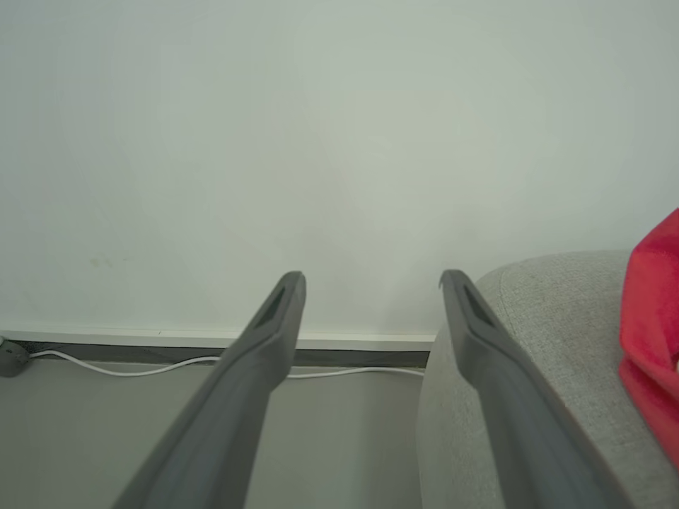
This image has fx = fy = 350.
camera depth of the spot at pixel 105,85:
351mm
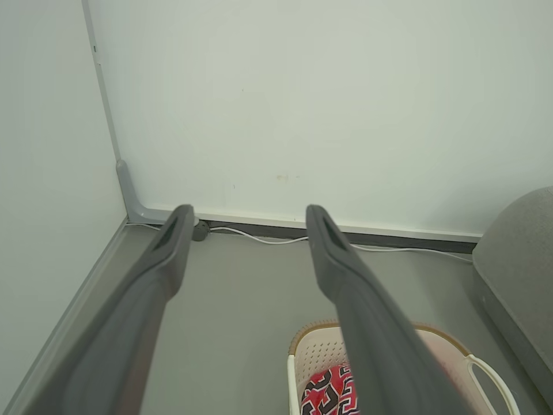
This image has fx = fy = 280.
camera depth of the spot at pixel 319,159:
661mm
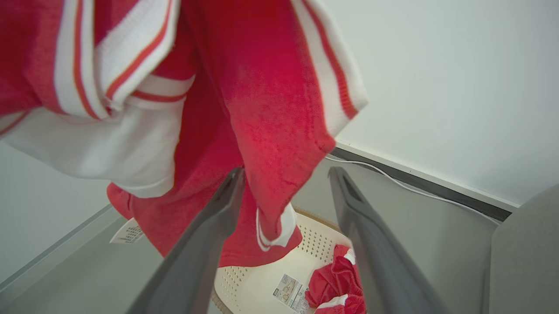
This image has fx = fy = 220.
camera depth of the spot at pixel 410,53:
457mm
